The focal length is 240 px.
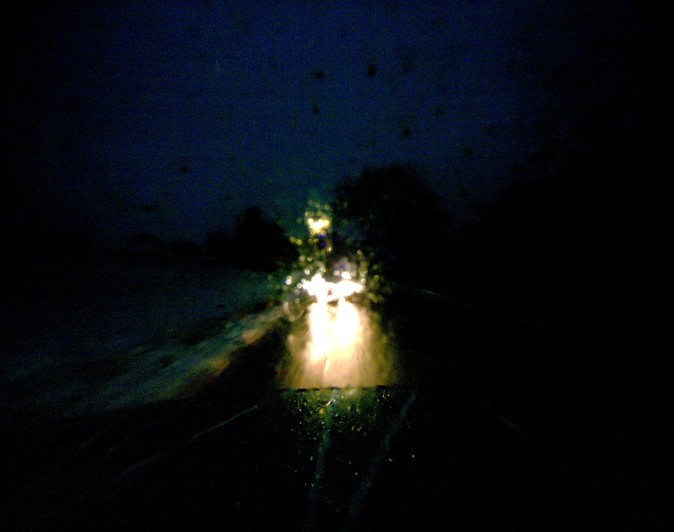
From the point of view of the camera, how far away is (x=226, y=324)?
7622 millimetres

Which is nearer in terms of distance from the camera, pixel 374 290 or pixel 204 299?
pixel 204 299

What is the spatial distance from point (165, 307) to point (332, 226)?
27.7 metres

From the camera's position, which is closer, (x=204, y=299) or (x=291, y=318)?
(x=291, y=318)

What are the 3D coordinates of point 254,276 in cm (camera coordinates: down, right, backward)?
(119, -1260, -3554)

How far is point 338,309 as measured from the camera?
10611mm

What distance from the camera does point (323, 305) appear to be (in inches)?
401

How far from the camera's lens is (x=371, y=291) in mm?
16052

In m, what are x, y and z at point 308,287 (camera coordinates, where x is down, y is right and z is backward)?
(1.55, -2.42, -18.99)

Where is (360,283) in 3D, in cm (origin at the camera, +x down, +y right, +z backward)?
(147, 220, -2357)

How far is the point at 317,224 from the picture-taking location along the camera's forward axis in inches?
1016

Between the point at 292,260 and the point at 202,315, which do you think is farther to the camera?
the point at 292,260

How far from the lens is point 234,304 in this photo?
40.2 ft

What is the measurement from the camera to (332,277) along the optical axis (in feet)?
40.4

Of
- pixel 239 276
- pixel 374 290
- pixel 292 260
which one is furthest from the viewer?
pixel 292 260

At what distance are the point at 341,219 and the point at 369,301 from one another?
2620 centimetres

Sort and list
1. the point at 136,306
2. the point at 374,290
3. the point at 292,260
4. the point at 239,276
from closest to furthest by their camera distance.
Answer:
the point at 136,306, the point at 374,290, the point at 239,276, the point at 292,260

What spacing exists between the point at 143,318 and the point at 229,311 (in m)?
2.93

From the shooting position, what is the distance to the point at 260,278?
3297 cm

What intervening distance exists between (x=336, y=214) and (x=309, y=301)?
65.8ft

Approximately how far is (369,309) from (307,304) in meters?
3.09

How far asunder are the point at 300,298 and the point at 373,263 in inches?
1499

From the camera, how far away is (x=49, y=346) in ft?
17.1
